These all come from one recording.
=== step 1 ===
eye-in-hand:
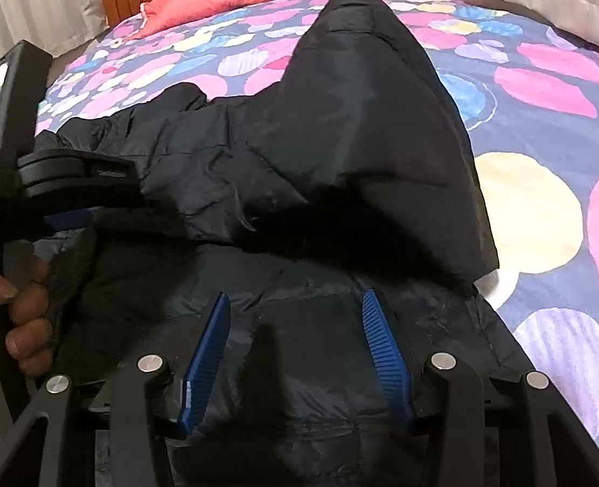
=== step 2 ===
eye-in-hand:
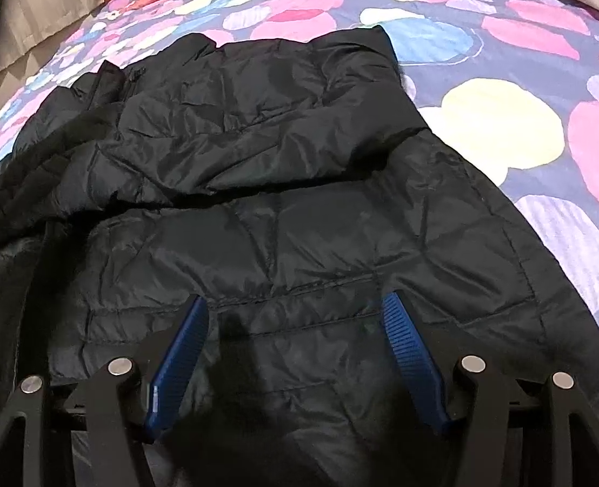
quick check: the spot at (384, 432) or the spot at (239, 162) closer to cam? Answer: spot at (384, 432)
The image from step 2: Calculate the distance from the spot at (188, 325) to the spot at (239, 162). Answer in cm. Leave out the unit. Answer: 11.1
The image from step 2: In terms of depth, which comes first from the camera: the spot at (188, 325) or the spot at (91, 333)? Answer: spot at (188, 325)
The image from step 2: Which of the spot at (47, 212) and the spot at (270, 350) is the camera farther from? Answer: spot at (47, 212)
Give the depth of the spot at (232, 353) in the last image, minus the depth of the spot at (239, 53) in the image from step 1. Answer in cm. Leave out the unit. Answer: -35.8
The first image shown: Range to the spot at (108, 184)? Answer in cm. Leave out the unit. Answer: 13.7
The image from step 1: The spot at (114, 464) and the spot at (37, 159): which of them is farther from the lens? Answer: spot at (37, 159)
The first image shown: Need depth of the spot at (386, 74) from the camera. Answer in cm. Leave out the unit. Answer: 11.8
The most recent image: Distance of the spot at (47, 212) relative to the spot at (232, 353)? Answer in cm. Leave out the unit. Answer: 18.0
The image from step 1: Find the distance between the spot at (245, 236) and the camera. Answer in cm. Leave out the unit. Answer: 17.3
